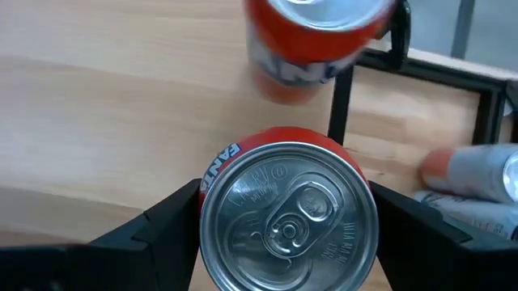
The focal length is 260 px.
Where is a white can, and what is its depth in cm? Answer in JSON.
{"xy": [472, 170], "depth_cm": 27.8}
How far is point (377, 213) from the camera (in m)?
0.083
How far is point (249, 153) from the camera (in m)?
0.076
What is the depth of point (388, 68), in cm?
36.6
